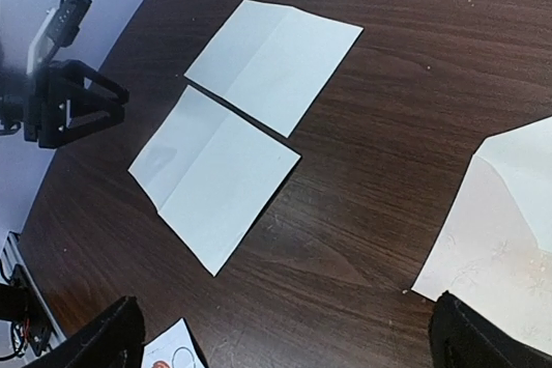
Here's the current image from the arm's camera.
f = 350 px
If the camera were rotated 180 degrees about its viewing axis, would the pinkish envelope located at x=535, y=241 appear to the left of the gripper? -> yes
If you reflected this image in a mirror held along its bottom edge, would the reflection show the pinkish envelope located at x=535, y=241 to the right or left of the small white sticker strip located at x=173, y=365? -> right
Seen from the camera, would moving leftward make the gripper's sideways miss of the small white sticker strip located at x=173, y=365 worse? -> no
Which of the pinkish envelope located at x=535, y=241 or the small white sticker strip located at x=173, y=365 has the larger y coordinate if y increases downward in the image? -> the small white sticker strip
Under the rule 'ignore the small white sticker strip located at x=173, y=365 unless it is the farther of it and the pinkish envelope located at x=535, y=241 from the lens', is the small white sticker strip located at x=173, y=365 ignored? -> no
